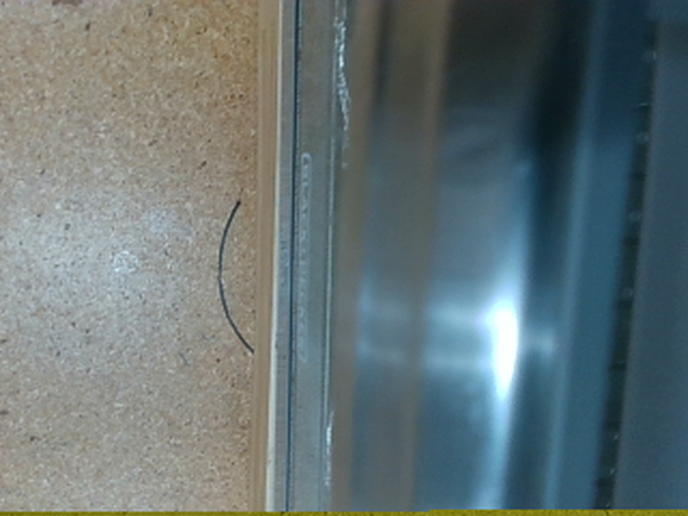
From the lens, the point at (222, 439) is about 306 mm away.
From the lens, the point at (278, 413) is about 234 mm away.
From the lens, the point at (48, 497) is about 291 mm away.
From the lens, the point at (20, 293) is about 272 mm away.
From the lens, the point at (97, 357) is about 285 mm away.
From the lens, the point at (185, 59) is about 272 mm away.
